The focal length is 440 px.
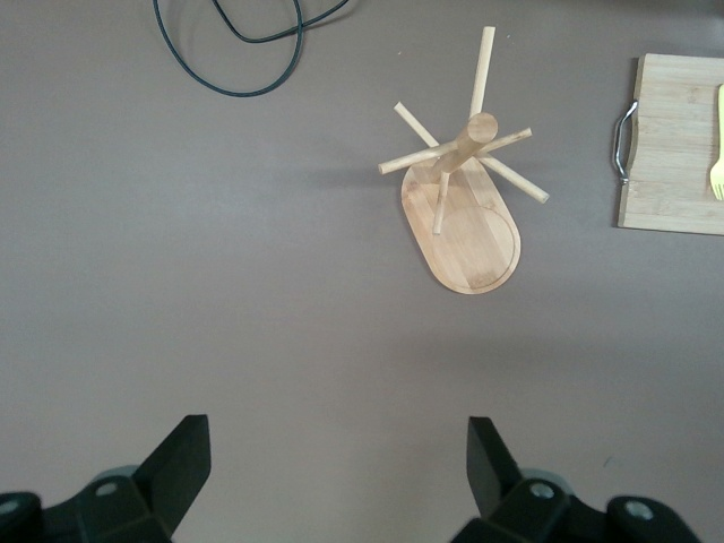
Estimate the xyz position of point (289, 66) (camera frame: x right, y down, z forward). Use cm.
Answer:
(-11.0, -30.4, 63.0)

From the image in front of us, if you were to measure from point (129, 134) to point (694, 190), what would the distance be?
2.699 feet

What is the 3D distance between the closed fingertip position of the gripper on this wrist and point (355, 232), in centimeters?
50.3

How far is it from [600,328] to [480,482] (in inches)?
23.96

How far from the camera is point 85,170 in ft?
2.138

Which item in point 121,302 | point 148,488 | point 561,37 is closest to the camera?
point 148,488

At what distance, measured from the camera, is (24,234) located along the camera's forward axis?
66.2 cm

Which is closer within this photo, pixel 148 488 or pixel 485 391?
pixel 148 488

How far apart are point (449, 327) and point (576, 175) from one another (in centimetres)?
28.9

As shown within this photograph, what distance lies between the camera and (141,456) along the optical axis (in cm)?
69.0

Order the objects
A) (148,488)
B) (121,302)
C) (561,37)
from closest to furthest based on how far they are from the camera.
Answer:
1. (148,488)
2. (561,37)
3. (121,302)

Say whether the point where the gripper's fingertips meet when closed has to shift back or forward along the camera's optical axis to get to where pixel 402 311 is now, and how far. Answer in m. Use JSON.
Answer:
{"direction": "forward", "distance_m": 0.496}

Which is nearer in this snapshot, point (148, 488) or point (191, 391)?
point (148, 488)

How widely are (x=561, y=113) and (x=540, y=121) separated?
3.3 cm

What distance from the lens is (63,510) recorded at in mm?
104

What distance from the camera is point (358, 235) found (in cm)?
65.2

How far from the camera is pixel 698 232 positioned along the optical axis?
62.8cm

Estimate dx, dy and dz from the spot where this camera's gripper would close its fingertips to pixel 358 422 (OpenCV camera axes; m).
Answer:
(-0.001, 0.163, 0.513)

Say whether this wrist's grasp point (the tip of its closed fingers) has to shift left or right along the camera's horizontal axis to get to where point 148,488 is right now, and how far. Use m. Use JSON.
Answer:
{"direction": "left", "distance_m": 0.046}

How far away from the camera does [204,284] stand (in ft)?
2.176

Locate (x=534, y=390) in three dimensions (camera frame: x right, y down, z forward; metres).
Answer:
(0.258, 0.174, 0.666)

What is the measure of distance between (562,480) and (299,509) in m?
0.416

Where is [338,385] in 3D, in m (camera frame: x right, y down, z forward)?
(-0.041, 0.167, 0.672)

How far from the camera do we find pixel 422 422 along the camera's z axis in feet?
2.212

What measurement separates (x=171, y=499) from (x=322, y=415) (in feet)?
1.885

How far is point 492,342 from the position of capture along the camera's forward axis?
661 millimetres

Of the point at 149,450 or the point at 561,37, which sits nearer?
the point at 561,37
